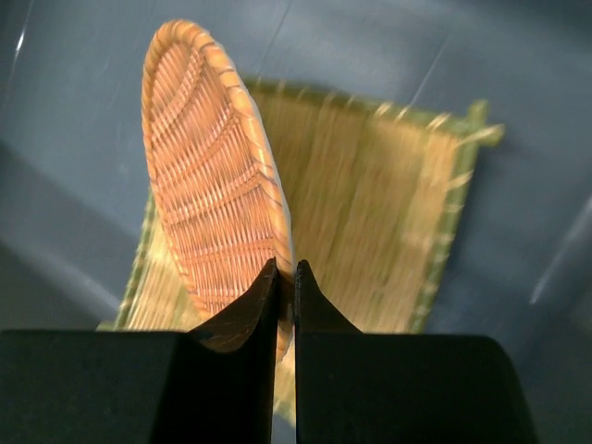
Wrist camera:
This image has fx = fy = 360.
how much further is the spot at pixel [401, 265] than the spot at pixel [317, 297] from the cam
Give it in inches. Just the number. 3.8
How far is it from the spot at pixel [415, 223] over to the spot at pixel [196, 209]? Give it in inches. Just the number. 4.7
Give me the depth of the spot at pixel [415, 223]. Give it in inches. Just the number. 7.6
Quick one: depth of the spot at pixel [196, 209]? Give it in inches. Just the number. 7.8
What is the depth separation between the spot at pixel [425, 177] and the spot at pixel [97, 161], the farther of the two? Give it in inches. Just the number. 3.8
